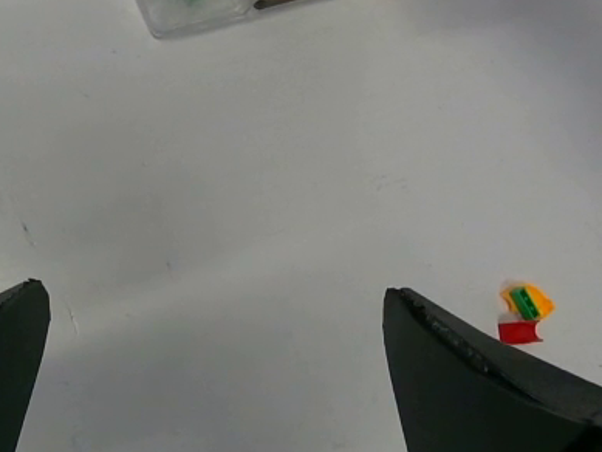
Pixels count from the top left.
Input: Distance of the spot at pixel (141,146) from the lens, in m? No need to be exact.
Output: 0.37
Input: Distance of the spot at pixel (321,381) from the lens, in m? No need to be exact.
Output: 0.39
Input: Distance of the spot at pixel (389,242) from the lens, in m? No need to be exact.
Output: 0.44
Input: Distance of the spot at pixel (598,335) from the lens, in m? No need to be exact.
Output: 0.50
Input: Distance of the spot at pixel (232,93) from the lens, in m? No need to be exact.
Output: 0.41
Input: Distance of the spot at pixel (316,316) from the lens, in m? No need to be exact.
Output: 0.40
